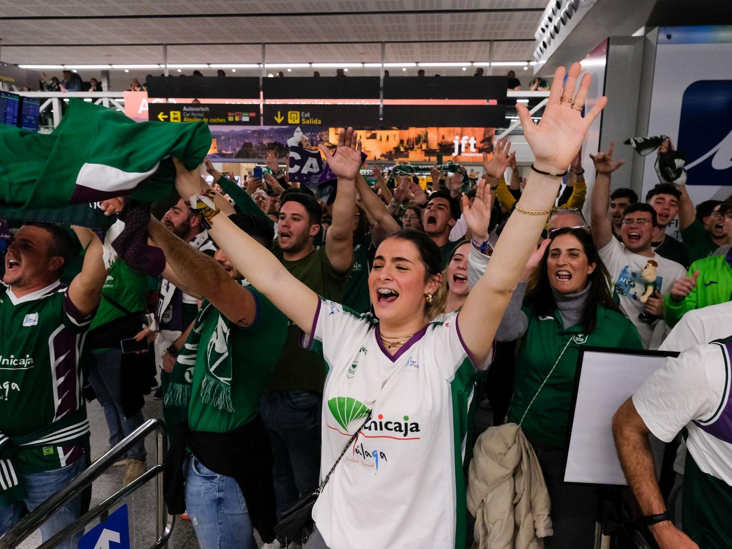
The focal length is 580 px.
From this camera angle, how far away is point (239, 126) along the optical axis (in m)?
8.16

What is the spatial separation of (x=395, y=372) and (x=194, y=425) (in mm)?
798

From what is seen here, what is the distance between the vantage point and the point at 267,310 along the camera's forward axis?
1.96 metres

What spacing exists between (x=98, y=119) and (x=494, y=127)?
680 centimetres

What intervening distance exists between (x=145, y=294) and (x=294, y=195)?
4.17 feet

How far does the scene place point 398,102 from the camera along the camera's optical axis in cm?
764

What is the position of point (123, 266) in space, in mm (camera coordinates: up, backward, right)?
(47, -3427, -1437)

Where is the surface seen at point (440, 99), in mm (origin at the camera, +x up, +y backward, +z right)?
(2252, -7446, 958)

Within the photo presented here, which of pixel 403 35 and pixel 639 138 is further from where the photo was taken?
pixel 403 35

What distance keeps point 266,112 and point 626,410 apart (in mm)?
7096

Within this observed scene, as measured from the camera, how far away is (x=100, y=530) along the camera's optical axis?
1.90 m

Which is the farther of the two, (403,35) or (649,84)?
(403,35)

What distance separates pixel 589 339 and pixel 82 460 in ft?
6.88

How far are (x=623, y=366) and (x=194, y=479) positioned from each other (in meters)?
1.43

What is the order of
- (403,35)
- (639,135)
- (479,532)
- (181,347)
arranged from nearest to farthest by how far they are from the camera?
(479,532)
(181,347)
(639,135)
(403,35)

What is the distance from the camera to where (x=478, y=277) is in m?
1.92

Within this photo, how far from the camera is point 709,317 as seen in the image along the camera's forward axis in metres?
2.04

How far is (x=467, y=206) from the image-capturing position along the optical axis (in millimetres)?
1861

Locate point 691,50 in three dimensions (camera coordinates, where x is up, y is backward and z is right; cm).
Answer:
(183, -471, 265)

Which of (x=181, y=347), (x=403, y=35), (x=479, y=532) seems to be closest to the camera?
(x=479, y=532)

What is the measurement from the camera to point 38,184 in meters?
1.30

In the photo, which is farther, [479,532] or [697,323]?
[697,323]

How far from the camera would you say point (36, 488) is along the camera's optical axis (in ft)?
7.43
